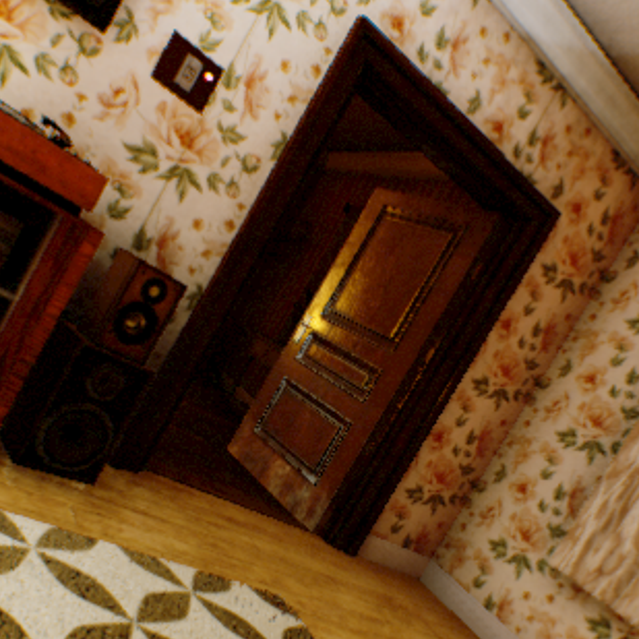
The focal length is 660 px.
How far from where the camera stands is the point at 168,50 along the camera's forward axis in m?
3.01

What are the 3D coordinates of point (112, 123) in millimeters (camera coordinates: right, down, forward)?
(-872, -801, 2969)

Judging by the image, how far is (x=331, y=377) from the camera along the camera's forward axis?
4511 mm

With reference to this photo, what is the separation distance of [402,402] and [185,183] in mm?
1818

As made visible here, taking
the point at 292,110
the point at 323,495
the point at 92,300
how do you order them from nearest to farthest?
the point at 92,300, the point at 292,110, the point at 323,495

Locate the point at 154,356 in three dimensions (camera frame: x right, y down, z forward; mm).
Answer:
(-803, 202, 3238)

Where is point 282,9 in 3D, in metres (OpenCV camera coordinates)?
(-0.16, -1.34, 3.19)

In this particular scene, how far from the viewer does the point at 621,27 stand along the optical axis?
3631mm

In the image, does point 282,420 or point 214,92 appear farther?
point 282,420

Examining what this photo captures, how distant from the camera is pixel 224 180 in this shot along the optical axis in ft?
10.6

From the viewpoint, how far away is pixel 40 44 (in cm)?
280

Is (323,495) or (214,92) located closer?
(214,92)

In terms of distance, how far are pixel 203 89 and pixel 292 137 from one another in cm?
45

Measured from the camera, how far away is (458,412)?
13.6 feet

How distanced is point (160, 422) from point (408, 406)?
1.53 meters

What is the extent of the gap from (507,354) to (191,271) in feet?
6.95

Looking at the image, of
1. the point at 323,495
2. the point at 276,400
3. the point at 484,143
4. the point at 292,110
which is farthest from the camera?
the point at 276,400

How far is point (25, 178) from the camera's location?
2331mm

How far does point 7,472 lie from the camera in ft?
8.20

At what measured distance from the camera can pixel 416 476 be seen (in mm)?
4123

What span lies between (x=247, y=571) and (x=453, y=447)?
1860 mm

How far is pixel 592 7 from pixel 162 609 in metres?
3.51

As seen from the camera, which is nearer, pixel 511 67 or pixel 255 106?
pixel 255 106
